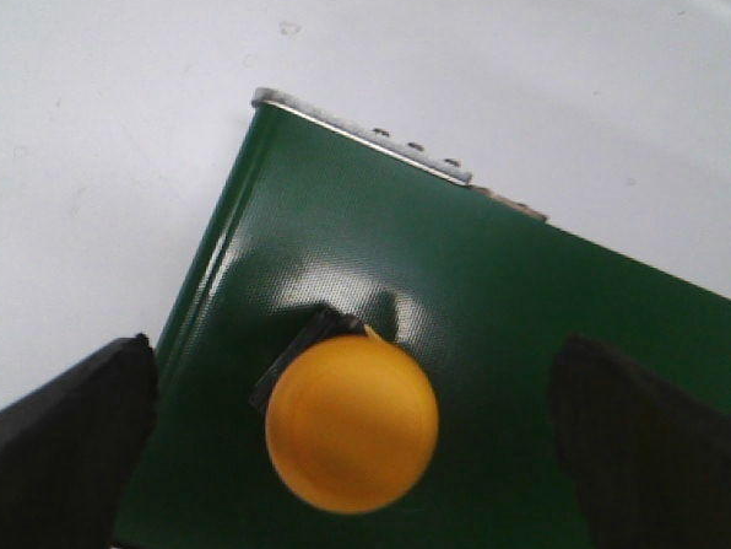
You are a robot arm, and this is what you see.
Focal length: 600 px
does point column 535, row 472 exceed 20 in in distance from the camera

no

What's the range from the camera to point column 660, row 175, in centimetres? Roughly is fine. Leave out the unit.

30

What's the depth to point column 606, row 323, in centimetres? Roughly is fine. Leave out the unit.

22

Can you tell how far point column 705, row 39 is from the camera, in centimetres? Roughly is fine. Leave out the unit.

30

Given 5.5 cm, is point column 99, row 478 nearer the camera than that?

no

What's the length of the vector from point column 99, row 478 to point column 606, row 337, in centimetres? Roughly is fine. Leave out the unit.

18

